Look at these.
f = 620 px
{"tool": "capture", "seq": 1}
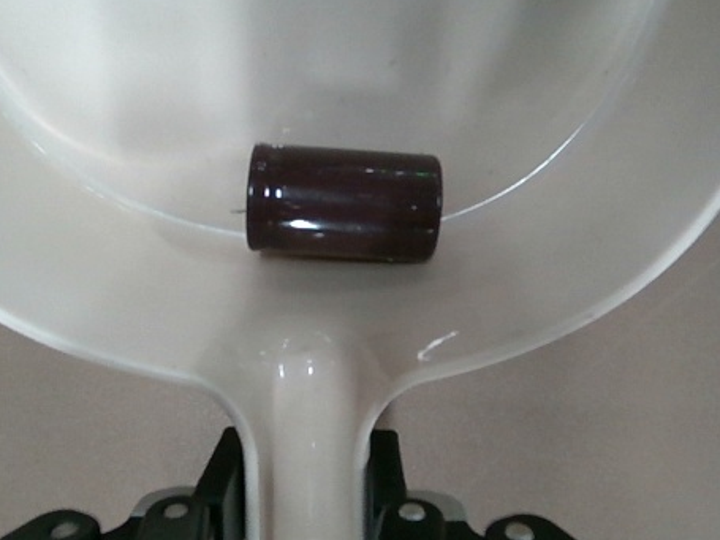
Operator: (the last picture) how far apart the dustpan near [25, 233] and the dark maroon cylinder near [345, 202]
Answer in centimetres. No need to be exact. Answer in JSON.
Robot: {"estimate_cm": 8}
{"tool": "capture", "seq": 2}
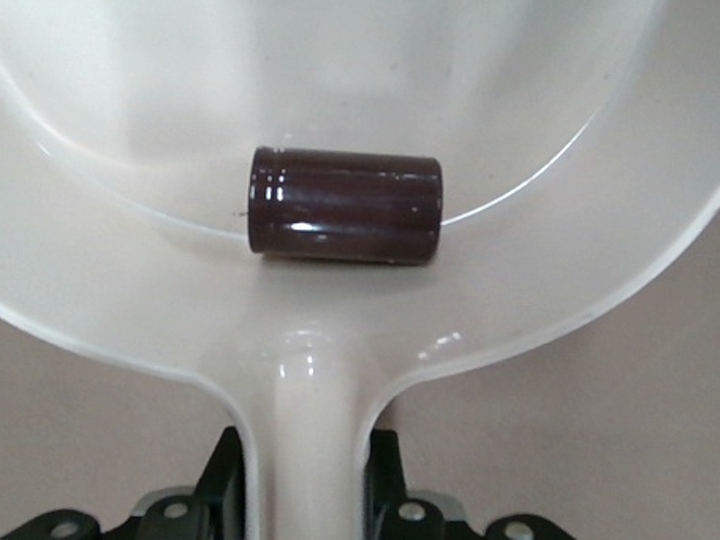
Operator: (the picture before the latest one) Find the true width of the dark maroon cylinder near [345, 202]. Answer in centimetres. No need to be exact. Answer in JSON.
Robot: {"estimate_cm": 3}
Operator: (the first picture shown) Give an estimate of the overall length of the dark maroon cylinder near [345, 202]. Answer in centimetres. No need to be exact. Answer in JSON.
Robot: {"estimate_cm": 5}
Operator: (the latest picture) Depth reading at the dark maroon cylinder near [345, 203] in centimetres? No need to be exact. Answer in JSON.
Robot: {"estimate_cm": 16}
